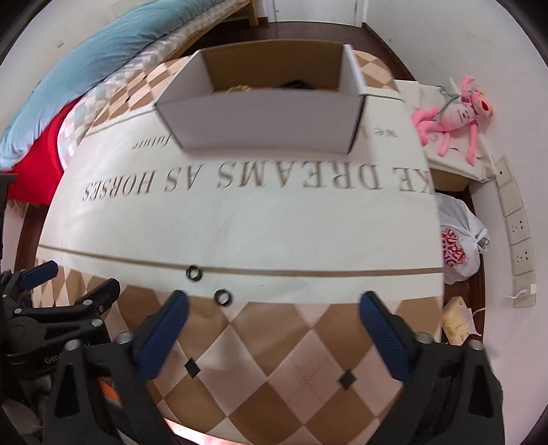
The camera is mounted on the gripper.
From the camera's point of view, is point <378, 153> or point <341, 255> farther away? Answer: Point <378, 153>, by depth.
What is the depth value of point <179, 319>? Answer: Somewhere near 3.6 in.
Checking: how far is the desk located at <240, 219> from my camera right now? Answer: It's roughly 6.9 in from the lens.
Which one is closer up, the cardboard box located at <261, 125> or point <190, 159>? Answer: I'd say the cardboard box located at <261, 125>.
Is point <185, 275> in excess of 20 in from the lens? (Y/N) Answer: N
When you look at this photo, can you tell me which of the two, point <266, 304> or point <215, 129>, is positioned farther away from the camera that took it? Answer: I think point <215, 129>.
